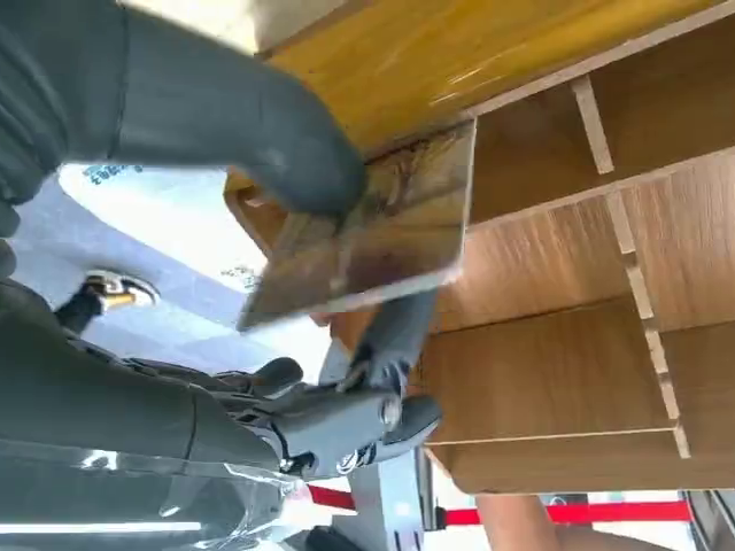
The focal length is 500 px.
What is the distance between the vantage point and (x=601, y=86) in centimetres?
13.3

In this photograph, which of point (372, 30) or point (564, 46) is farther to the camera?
point (372, 30)

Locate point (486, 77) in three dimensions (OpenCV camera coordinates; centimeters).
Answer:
(2.7, -4.6, 11.5)

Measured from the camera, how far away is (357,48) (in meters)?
0.15

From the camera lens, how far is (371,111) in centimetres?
13.1

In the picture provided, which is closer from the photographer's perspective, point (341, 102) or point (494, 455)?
point (341, 102)

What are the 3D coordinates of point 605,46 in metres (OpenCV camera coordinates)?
(0.049, -0.047, 0.102)

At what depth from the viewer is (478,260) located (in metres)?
0.20

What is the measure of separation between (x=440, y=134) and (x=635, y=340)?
128 millimetres

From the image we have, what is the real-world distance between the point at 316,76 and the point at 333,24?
23 millimetres

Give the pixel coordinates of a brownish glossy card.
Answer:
(374, 230)

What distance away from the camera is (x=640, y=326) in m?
0.20

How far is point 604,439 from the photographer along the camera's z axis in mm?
205

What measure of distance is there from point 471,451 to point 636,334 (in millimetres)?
90

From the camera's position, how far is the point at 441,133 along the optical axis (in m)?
0.12

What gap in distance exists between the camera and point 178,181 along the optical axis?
0.663ft

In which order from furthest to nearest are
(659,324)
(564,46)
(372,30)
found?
(659,324) → (372,30) → (564,46)

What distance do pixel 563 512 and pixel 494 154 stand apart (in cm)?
152.9
